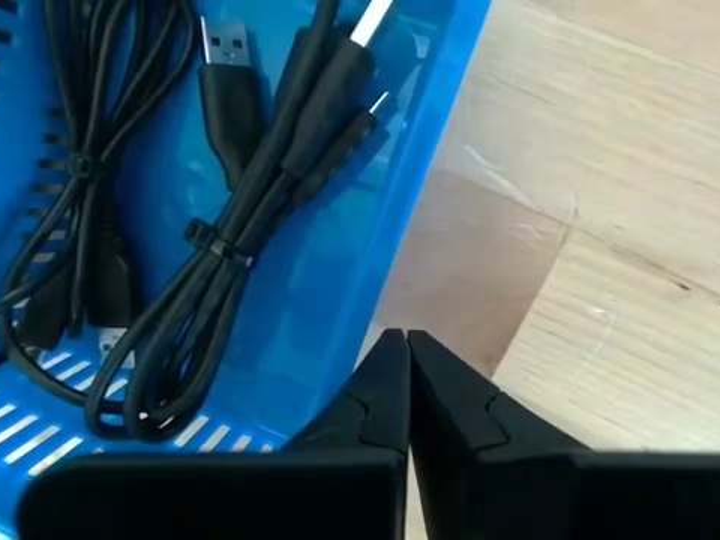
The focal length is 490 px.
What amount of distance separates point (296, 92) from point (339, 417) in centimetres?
8.5

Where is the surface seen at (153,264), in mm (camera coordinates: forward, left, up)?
(154, 65, 2)

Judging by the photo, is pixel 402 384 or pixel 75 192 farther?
pixel 75 192

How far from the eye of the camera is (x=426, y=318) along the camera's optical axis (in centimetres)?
13.9

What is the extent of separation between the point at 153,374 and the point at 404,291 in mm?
71

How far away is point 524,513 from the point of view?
1.89 inches

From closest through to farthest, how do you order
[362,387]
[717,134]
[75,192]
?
[362,387], [717,134], [75,192]

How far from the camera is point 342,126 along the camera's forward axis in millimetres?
127

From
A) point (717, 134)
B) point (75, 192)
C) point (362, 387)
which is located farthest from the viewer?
point (75, 192)

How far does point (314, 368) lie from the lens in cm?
14.8

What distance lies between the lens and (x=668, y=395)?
0.128 m

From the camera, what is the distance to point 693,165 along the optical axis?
4.70 inches

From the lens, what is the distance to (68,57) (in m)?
0.137

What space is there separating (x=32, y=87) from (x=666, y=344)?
0.188 meters

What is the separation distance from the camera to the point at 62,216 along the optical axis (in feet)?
0.465

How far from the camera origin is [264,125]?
0.135 metres

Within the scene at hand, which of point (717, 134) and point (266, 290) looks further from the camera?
point (266, 290)

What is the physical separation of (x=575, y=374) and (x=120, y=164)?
146 mm

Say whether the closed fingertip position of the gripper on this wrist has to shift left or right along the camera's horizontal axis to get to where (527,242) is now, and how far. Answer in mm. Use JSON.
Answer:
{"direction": "right", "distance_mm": 34}

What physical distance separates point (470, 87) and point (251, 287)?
0.277 feet

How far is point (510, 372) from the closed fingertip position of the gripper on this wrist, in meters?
0.042

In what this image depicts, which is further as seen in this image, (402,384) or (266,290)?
(266,290)

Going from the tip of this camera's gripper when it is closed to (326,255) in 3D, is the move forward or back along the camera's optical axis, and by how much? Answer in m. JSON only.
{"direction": "forward", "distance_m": 0.033}

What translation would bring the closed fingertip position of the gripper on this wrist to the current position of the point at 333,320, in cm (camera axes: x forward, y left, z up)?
(3.5, 1.9, 0.3)

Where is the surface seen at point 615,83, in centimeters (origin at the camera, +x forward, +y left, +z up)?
(12.1, -6.4, 4.7)

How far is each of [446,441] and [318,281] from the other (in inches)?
3.13

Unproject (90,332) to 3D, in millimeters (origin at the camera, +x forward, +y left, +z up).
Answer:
(157, 86, -20)
